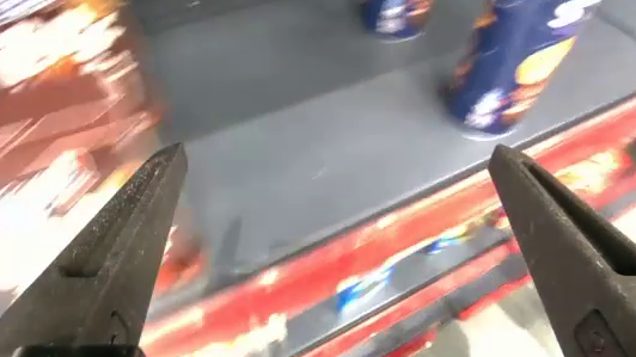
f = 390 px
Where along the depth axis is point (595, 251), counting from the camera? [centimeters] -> 8.4 cm.
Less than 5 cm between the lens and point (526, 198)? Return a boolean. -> False
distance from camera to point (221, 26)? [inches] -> 15.6 in.
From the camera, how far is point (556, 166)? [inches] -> 13.2 in.
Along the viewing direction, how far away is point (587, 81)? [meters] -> 0.397 m.
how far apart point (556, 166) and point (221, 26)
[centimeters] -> 34.1 cm.
